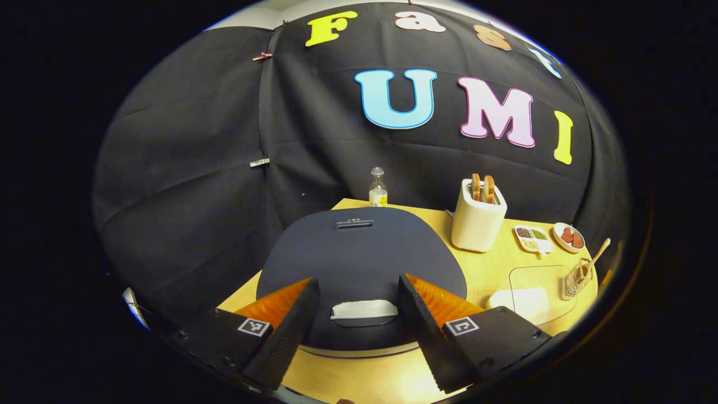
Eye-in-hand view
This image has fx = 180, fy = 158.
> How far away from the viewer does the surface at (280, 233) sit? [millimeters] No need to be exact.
900 millimeters
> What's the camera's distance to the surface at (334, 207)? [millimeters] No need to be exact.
727 millimeters
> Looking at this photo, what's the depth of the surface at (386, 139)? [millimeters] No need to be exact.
625 millimeters
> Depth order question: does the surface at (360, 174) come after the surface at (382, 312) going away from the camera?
yes
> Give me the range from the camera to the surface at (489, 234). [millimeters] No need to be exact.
368 millimeters
